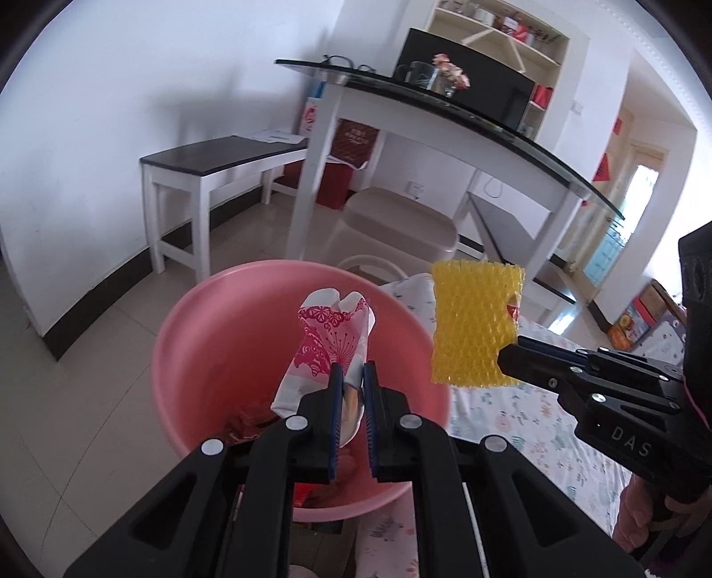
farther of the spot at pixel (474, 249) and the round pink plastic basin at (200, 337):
The spot at pixel (474, 249).
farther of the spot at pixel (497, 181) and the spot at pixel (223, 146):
The spot at pixel (497, 181).
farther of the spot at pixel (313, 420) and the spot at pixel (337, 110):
The spot at pixel (337, 110).
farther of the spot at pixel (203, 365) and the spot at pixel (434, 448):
The spot at pixel (203, 365).
